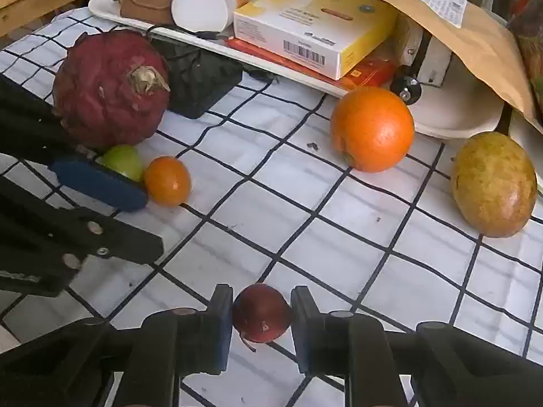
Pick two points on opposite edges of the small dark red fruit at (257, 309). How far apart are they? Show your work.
Real size ≈ 2.1 cm
Endpoints: (243, 289), (276, 338)
Size in the image = √((276 − 243)² + (338 − 289)²) = 59 px
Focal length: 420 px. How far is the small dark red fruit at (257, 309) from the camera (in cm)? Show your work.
Depth = focal length × real size / size in the image = 420 × 2.1 / 59 = 14.9 cm
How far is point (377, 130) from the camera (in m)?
0.232
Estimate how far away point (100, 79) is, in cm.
22.3
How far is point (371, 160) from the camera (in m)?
0.239
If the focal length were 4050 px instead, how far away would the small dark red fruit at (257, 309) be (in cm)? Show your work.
Depth = focal length × real size / size in the image = 4050 × 2.1 / 59 = 144.2 cm
